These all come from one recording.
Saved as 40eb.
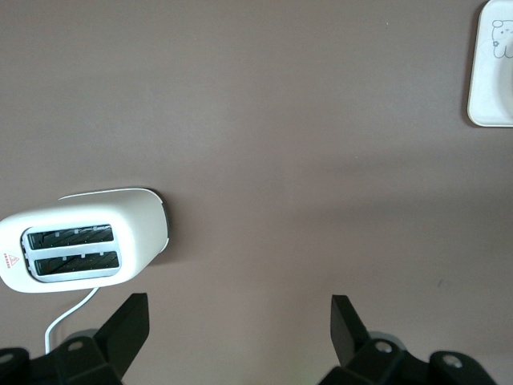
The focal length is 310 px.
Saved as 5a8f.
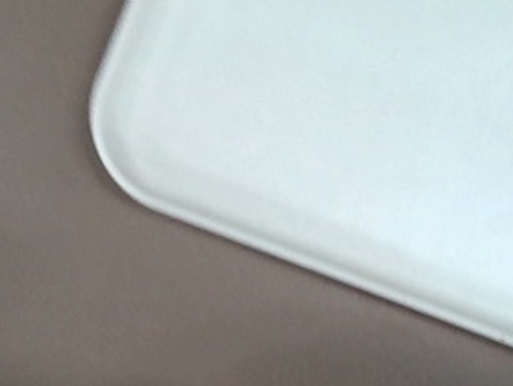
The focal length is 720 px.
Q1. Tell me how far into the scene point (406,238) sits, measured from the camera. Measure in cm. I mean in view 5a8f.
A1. 27.1

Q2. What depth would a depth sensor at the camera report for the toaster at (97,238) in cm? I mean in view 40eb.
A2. 49.6

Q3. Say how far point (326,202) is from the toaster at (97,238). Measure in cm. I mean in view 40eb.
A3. 40.6

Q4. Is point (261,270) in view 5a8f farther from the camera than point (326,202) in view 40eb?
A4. Nope.

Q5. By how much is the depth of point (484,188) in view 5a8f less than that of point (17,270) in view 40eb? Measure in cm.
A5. 18.3

